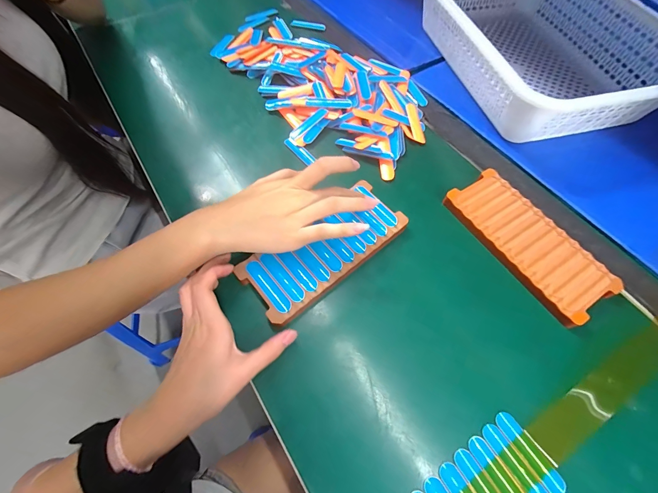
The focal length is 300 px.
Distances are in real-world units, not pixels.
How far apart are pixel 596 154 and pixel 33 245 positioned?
750mm

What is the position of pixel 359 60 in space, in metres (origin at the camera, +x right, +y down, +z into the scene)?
(0.046, -0.282, 0.456)

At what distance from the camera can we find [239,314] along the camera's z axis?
288 millimetres

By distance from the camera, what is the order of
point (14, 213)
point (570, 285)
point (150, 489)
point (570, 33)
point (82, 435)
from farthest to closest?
point (570, 33) > point (14, 213) > point (570, 285) > point (150, 489) > point (82, 435)

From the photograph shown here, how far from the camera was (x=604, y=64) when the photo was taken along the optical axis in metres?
0.449

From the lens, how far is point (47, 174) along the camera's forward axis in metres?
0.378

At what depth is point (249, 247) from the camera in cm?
27.7

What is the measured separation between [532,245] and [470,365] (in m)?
0.144

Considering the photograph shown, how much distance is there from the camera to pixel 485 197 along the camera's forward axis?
0.340 metres

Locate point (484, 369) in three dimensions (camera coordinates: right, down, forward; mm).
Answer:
(139, 110, 268)

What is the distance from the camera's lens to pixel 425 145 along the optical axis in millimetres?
394

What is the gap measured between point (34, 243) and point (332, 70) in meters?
0.468

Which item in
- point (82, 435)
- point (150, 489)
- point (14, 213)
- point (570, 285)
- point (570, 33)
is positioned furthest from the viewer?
point (570, 33)

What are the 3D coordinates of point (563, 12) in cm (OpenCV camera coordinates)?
(38.4, -38.2, 49.2)

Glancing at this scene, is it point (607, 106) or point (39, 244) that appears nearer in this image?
point (607, 106)

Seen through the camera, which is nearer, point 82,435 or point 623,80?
point 82,435

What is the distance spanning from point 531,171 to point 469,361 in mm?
258

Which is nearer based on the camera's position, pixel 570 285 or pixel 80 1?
pixel 570 285

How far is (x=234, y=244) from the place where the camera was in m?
0.268

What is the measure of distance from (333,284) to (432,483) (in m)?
0.173

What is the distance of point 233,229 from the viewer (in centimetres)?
26.4

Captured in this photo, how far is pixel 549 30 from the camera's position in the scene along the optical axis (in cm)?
51.0

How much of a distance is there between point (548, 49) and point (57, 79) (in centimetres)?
71.4
